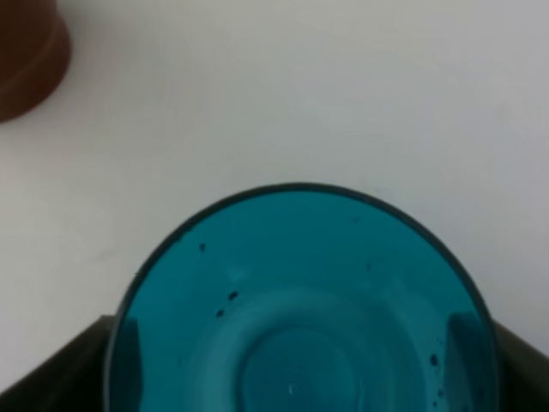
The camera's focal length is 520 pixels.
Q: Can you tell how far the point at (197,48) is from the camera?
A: about 234 millimetres
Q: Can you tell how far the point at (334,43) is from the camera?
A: about 236 millimetres
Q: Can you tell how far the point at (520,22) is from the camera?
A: about 243 millimetres
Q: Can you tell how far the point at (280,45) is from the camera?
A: about 235 millimetres
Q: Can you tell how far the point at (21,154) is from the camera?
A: about 216 millimetres
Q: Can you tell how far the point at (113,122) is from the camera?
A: about 222 millimetres
